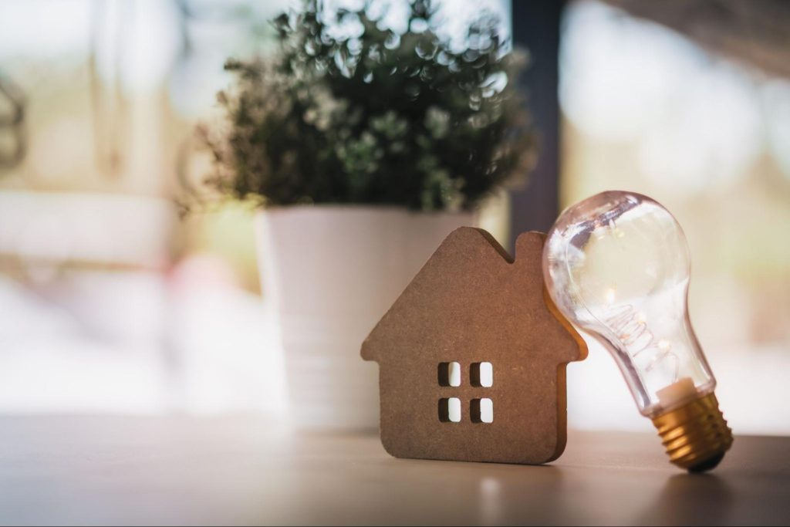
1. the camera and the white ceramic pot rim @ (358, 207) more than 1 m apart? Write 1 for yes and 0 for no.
0
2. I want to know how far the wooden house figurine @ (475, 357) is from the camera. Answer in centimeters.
53.0 cm
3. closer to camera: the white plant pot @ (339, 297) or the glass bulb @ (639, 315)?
the glass bulb
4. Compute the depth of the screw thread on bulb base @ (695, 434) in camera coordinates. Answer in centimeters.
48.0 cm
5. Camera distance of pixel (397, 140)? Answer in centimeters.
65.0 cm
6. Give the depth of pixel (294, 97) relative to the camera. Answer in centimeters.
66.2 cm
